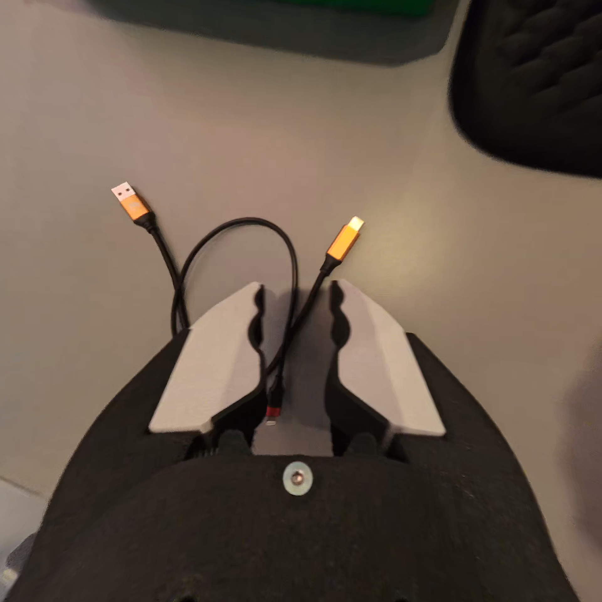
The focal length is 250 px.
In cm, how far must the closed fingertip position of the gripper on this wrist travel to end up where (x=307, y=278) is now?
2.6

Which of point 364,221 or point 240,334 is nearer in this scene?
point 240,334

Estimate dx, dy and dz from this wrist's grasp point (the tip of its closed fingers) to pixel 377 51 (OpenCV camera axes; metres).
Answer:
(0.047, -0.140, 0.006)

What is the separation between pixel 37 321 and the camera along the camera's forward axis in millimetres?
214

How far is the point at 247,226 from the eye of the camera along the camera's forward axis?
0.570 feet

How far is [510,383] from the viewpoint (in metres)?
0.149

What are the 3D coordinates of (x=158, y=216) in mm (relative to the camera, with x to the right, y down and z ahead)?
(-105, -62, 186)

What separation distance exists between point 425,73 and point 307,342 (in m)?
0.175

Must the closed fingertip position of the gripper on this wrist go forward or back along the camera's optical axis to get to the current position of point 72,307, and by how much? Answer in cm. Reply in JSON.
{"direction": "forward", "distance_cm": 6.2}

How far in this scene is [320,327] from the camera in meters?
0.169

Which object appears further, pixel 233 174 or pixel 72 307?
pixel 72 307

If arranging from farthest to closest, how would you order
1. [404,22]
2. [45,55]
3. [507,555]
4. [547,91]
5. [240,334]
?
[45,55] → [404,22] → [547,91] → [240,334] → [507,555]

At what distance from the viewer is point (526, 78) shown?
0.122 meters

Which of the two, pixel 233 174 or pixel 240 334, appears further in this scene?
pixel 233 174

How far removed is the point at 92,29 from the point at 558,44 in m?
0.293

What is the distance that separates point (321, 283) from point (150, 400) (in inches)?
4.55

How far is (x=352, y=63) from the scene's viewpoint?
0.153m

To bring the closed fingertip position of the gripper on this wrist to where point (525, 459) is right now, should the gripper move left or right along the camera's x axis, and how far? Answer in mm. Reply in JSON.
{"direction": "right", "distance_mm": 134}

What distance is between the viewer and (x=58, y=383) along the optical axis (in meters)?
0.213

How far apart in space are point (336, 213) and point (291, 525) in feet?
0.503

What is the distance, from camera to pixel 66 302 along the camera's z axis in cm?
20.7

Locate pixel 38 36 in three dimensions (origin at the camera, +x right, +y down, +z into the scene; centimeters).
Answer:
(-20.3, -20.4, 19.5)

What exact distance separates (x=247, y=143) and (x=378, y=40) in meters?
0.097

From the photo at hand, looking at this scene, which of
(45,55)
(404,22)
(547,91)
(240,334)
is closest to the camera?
(240,334)

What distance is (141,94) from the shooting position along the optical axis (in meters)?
0.182

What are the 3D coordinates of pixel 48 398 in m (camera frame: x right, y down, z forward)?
(-0.216, 0.084, 0.216)

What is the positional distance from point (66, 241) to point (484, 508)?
28.6 cm
